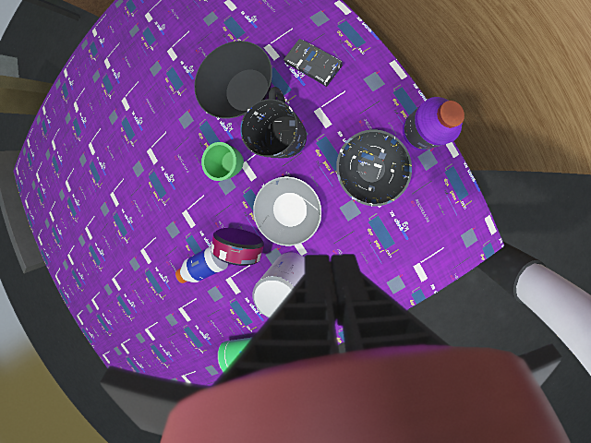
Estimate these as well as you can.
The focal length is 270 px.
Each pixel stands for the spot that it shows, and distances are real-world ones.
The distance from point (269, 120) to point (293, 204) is 0.143m.
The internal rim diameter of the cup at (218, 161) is 0.052m.
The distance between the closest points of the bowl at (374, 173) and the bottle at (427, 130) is 0.019m.
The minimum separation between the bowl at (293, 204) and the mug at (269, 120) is 0.029m.
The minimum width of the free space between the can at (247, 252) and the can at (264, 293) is 0.020m.
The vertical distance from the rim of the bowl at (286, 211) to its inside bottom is 0.025m.
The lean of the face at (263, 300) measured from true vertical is 90°.
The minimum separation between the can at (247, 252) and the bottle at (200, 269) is 0.012m.
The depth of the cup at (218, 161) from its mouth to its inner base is 0.051m.
